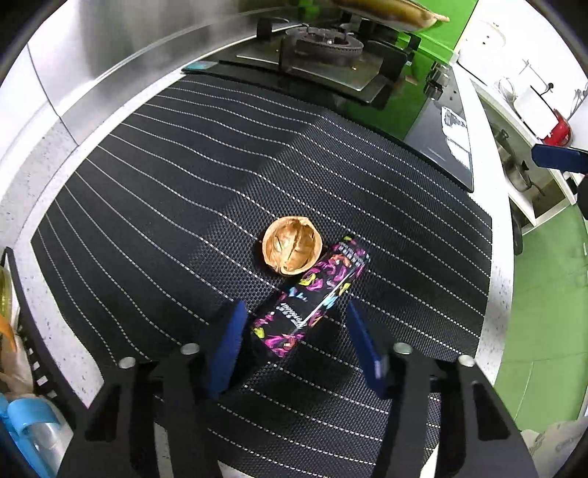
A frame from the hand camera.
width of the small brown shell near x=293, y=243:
3.4 cm
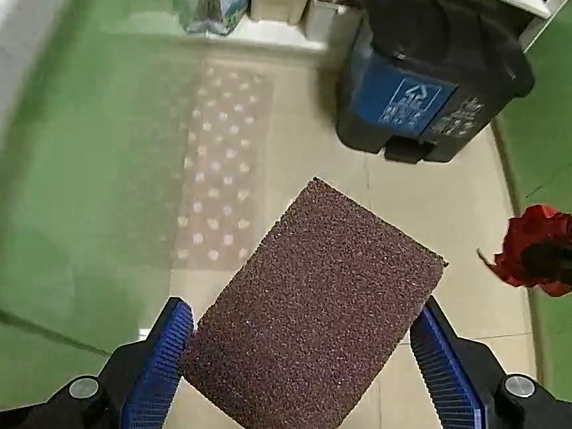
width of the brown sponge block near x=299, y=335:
4.7 cm
